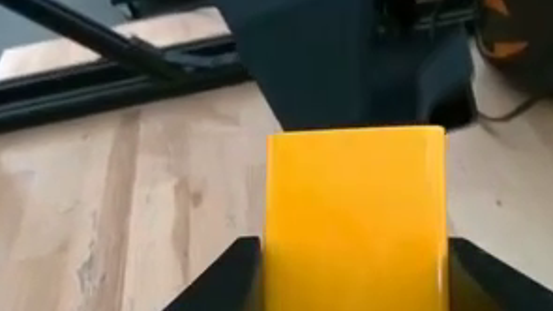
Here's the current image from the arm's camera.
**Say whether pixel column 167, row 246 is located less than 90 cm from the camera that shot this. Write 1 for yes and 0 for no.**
1

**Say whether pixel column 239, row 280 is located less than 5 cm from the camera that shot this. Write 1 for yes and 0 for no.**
0

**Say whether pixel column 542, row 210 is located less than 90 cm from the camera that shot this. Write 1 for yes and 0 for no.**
1

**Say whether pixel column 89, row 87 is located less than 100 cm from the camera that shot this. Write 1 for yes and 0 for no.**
1

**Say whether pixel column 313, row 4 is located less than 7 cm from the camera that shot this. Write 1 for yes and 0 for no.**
0

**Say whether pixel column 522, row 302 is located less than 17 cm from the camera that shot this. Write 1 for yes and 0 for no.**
1

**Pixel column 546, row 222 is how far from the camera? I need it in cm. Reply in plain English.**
Looks like 40.4 cm.

